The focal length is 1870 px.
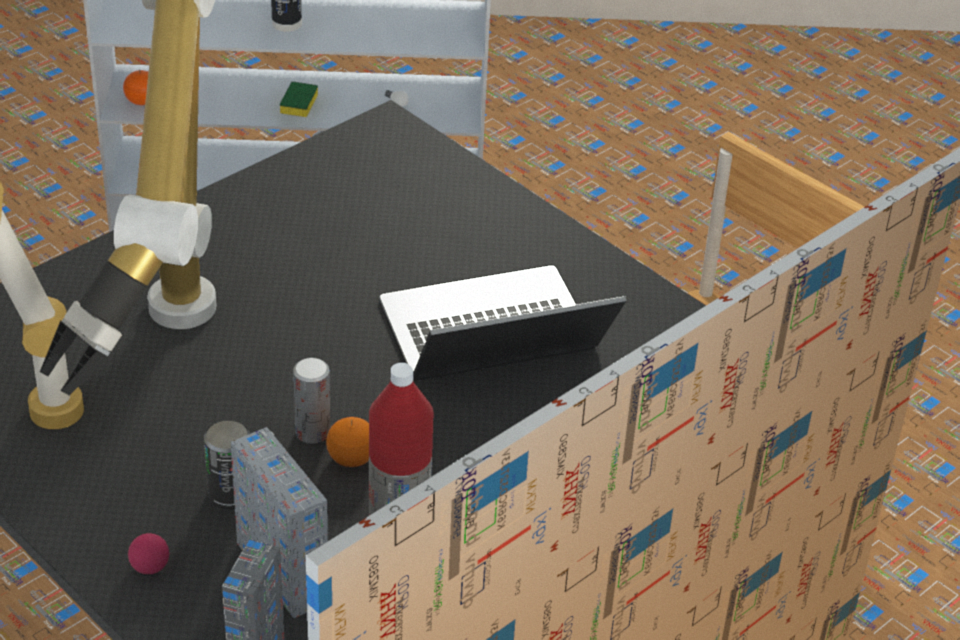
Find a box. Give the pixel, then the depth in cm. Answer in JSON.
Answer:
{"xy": [278, 509], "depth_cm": 247.0}

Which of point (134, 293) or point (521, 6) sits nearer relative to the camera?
point (134, 293)

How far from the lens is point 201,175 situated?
4.236 m

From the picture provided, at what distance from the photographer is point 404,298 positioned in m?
3.090

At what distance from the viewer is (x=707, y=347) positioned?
7.614 ft

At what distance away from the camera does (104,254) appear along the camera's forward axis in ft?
10.390

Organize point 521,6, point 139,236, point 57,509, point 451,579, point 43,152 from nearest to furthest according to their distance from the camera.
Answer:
point 451,579 → point 139,236 → point 57,509 → point 43,152 → point 521,6

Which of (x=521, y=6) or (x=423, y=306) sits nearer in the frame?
(x=423, y=306)

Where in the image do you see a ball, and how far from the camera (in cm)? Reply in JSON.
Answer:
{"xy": [148, 553], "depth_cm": 258.7}

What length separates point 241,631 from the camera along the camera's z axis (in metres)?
2.414

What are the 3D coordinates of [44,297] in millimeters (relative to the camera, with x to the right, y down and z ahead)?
(-632, -33, 2710)

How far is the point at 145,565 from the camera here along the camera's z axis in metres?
2.589

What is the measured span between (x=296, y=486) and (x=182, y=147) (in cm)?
50.6

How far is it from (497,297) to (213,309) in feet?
1.534

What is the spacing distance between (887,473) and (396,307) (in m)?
0.836

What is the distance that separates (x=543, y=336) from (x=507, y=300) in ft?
0.665

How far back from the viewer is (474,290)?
122.58 inches

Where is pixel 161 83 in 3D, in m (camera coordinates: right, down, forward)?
(-0.450, -0.334, 2.639)

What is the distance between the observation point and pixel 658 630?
2.655 metres
